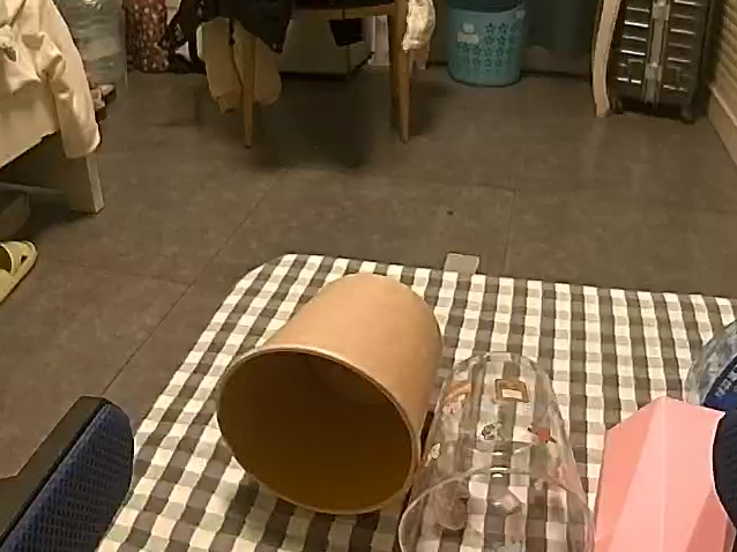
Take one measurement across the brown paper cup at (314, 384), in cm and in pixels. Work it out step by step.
Actual span ≈ 8.4 cm
Edge pixels: (230, 364), (428, 413)
Apparent span = √((428 - 230)² + (413 - 364)²) = 204 px
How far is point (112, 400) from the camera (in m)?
1.07
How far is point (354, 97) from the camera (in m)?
2.45
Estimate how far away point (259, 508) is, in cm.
29.4
